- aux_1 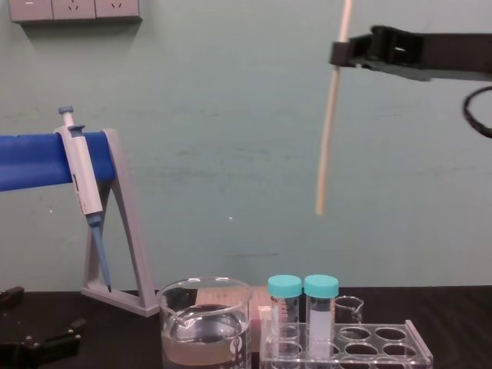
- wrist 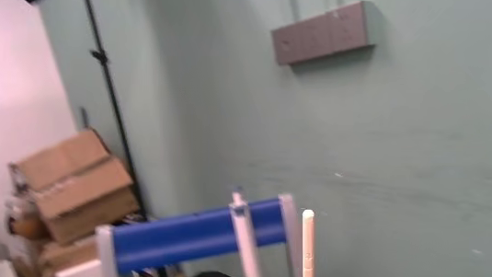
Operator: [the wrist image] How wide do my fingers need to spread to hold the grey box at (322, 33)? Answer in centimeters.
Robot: 9.0 cm
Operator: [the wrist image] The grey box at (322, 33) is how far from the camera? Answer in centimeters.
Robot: 78.4 cm
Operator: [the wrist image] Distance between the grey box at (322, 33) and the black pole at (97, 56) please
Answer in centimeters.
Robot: 67.4 cm
